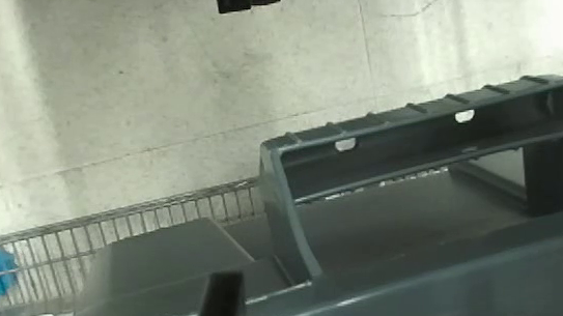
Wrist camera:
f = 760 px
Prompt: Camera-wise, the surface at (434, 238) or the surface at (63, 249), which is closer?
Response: surface at (434, 238)

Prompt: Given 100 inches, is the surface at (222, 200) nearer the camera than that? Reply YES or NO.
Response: YES

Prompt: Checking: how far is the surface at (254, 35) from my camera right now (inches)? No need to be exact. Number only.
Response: 46

